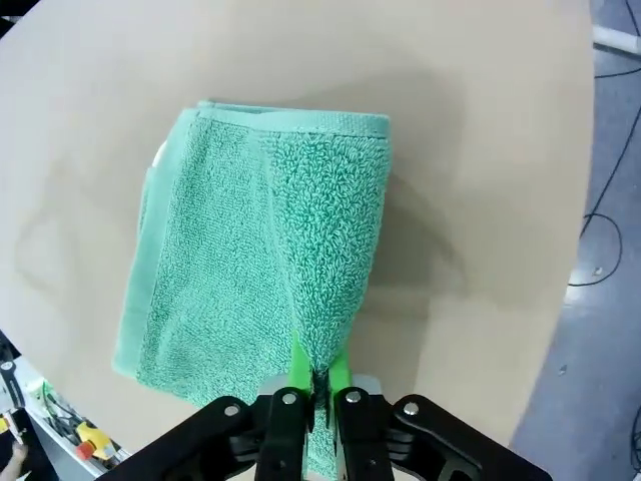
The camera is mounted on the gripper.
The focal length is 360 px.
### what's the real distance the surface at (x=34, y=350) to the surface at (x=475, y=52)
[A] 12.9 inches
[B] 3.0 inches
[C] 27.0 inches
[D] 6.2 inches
C

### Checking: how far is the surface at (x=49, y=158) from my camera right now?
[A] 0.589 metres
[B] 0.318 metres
B

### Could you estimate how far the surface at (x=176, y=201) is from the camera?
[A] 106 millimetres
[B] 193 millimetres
B

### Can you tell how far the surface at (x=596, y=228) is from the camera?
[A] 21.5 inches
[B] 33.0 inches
B

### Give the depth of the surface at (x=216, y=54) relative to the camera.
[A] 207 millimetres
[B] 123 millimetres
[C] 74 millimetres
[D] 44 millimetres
A

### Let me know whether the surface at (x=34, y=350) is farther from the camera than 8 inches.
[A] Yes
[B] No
A

